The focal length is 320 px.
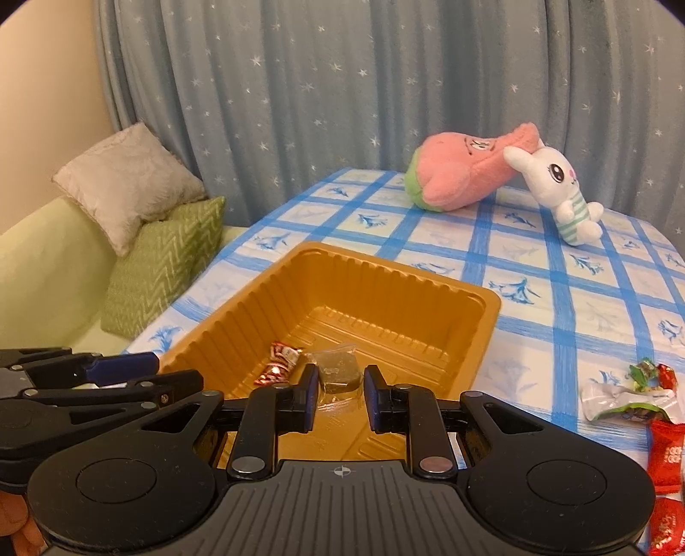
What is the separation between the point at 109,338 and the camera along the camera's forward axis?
0.83 m

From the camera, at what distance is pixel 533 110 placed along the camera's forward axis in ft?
1.56

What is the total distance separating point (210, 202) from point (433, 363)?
86.3cm

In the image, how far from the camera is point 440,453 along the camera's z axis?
0.06 meters

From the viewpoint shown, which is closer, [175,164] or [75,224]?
[75,224]

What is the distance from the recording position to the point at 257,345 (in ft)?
0.98

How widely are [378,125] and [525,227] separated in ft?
1.42

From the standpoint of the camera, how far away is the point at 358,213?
1.766 ft

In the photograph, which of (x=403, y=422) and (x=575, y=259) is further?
(x=575, y=259)

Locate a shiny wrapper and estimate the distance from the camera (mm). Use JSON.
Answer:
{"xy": [279, 368], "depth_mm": 279}

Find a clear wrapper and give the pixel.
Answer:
[341,370]

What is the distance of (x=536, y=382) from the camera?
24.7 cm

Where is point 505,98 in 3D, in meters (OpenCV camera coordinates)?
(0.331, -0.399, 0.492)

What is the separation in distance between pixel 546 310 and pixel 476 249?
0.464ft

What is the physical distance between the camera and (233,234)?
0.95m

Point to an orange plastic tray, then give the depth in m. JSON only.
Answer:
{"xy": [428, 278], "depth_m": 0.278}

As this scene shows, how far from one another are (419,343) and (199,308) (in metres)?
0.27

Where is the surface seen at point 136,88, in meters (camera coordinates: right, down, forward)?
(-0.806, -0.816, 0.863)

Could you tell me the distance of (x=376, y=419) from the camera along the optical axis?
0.10 m

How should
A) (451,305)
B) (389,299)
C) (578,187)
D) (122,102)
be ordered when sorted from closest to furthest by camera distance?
(451,305), (389,299), (578,187), (122,102)
